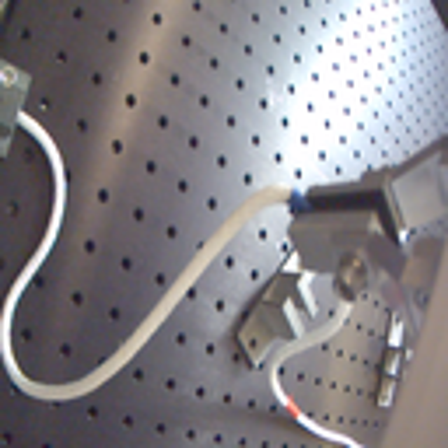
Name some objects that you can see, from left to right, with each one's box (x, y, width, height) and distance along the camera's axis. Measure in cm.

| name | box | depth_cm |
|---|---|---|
| metal bracket | [0, 60, 32, 98] | 14.7 |
| metal bracket | [238, 252, 80, 116] | 27.5 |

